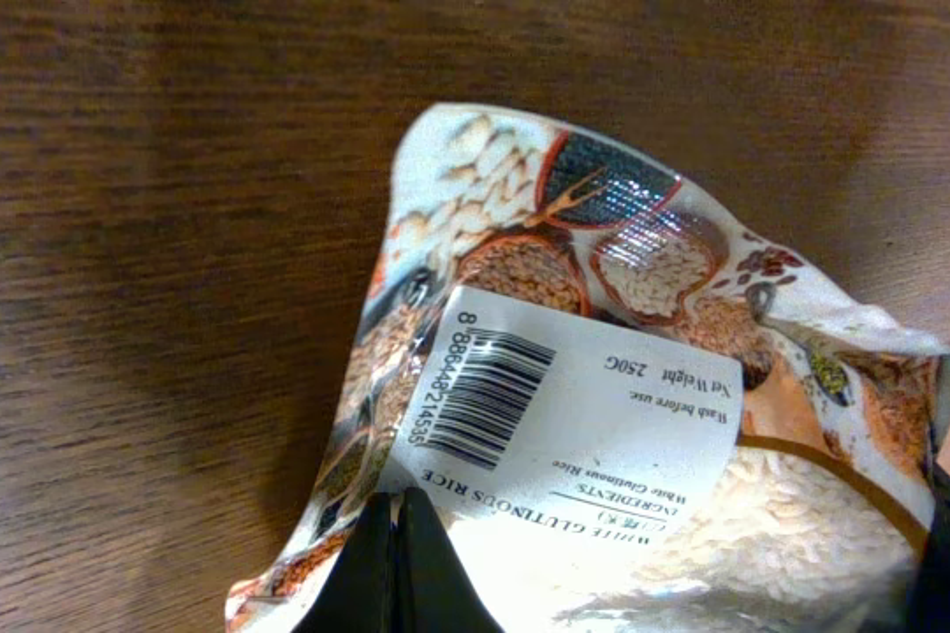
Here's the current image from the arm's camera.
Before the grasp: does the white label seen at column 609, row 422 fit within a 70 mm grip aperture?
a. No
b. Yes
b
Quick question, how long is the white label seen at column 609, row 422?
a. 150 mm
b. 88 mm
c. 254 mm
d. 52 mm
d
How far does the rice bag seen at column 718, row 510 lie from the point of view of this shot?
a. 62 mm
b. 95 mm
b
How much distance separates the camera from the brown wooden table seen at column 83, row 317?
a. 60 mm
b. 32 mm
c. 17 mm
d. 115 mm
a
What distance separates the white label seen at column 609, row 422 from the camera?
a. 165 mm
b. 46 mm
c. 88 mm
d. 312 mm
c
